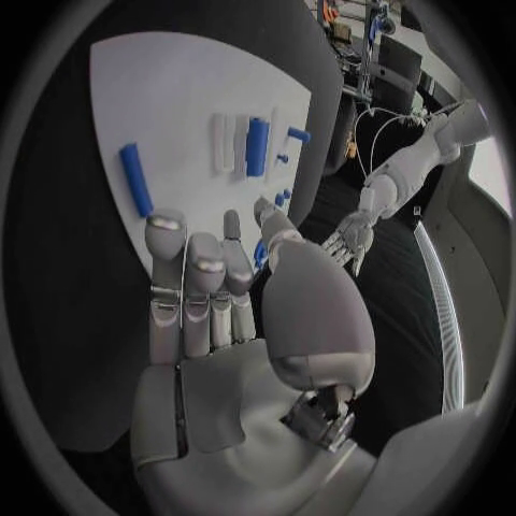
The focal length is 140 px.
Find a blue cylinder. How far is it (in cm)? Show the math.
Pixel: (258, 129)
Edges: (253, 175), (259, 119)
Size in pixels = √((259 - 253)² + (175 - 119)²) = 56 px
Real size ≈ 5.8 cm
Depth = focal length · real size / size in pixels = 140 · 5.8 / 56 = 14.5 cm
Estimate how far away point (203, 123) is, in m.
0.117
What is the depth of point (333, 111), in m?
0.405
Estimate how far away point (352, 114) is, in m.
0.884
